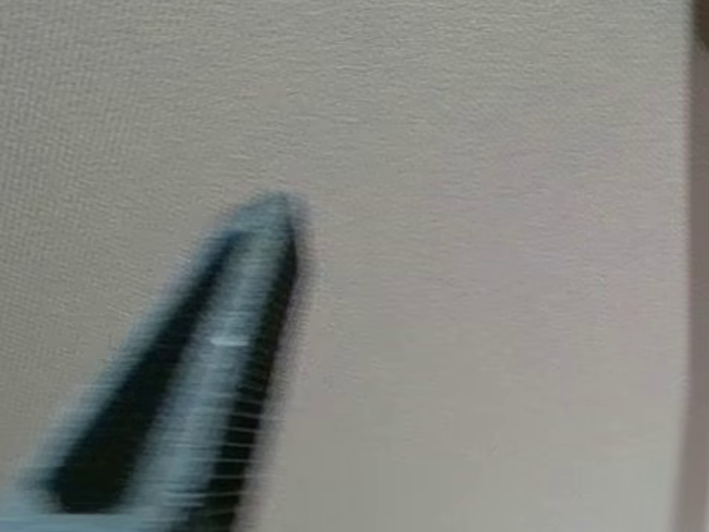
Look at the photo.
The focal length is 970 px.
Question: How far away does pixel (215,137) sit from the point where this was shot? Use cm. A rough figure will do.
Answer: 23 cm

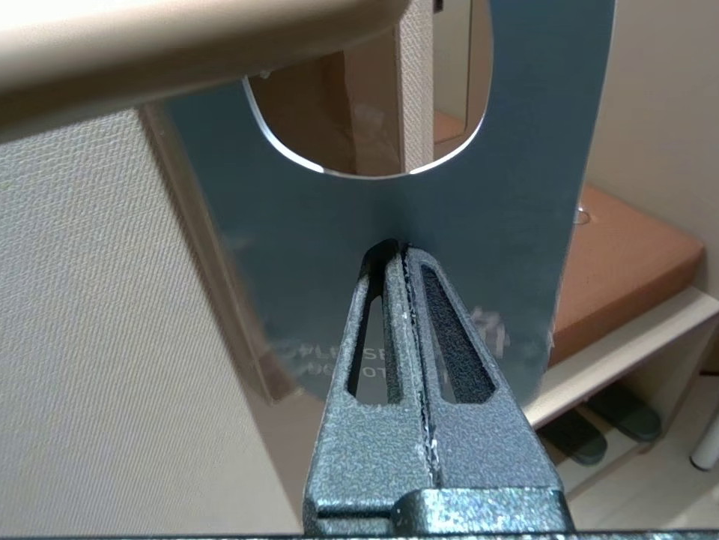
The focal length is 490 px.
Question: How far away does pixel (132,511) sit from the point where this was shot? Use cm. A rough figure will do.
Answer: 21 cm

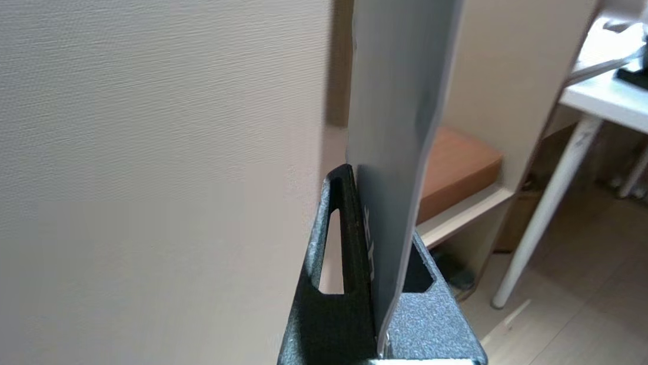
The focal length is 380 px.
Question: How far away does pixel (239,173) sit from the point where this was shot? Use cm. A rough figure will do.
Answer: 28 cm

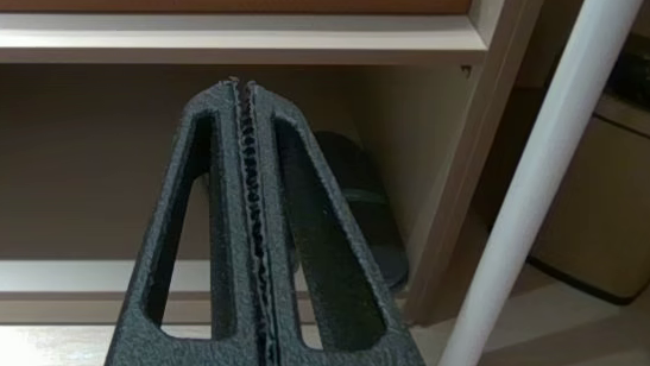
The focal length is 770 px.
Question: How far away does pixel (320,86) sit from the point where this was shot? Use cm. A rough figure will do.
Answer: 125 cm

